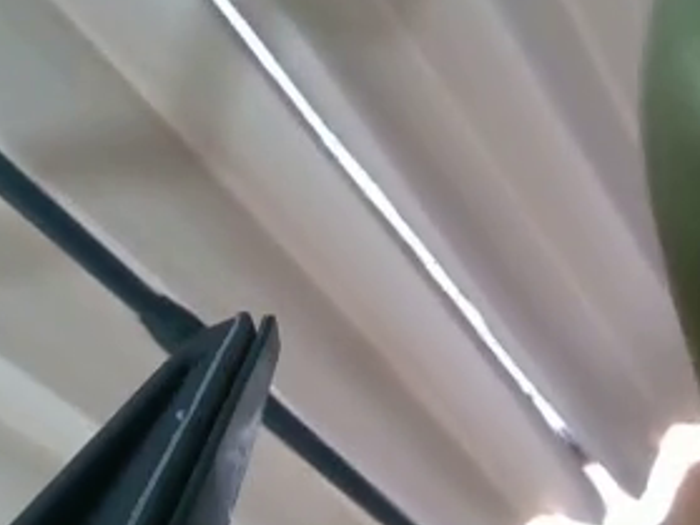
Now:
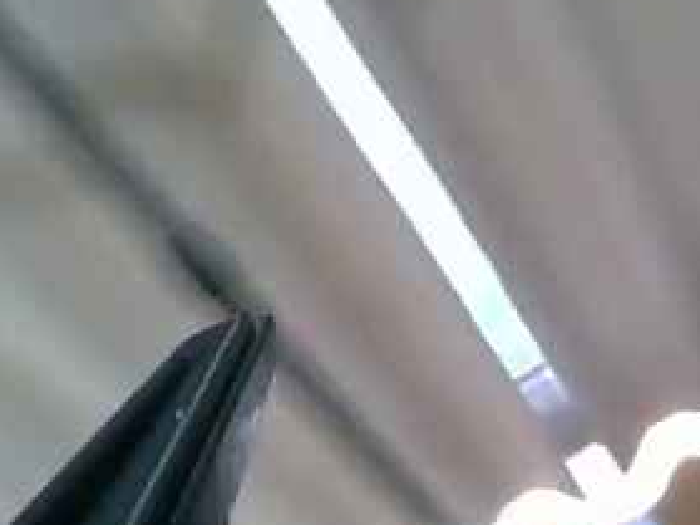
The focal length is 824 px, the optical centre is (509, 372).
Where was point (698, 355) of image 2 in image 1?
[695, 367]
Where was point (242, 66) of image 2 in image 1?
[206, 129]
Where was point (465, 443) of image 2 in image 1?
[469, 470]
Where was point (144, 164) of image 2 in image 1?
[121, 232]
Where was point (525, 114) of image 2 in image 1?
[492, 145]
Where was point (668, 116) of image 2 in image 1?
[636, 133]
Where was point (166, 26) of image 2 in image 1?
[128, 98]
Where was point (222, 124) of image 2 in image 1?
[193, 186]
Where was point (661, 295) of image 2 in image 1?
[649, 307]
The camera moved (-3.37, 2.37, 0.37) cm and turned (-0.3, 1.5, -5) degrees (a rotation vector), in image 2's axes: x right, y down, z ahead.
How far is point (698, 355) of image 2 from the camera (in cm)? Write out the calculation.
Match in image 1: (695, 367)
Lens distortion: small
With the camera's turn undone = (695, 367) rotated by (0.3, -1.5, 5) degrees = (672, 378)
Disparity in x = 672 − 698 = -26 px
Pixels from centre = 672 − 509 = 163 px
Depth = (focal length × move right − pixels from centre × move ahead) ÷ disparity = (824 × (-3.37) − 163 × 0.37) ÷ (-26) = (-2776.88 − 60.31) ÷ (-26) = -2837.19 ÷ (-26) = 109.1 cm
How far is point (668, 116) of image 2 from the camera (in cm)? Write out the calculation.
Match in image 1: (636, 133)
Lens distortion: small
With the camera's turn undone = (636, 133) rotated by (0.3, -1.5, 5) degrees = (635, 140)
Disparity in x = 635 − 668 = -33 px
Pixels from centre = 635 − 509 = 126 px
Depth = (focal length × move right − pixels from centre × move ahead) ÷ disparity = (824 × (-3.37) − 126 × 0.37) ÷ (-33) = (-2776.88 − 46.62) ÷ (-33) = -2823.5 ÷ (-33) = 85.6 cm
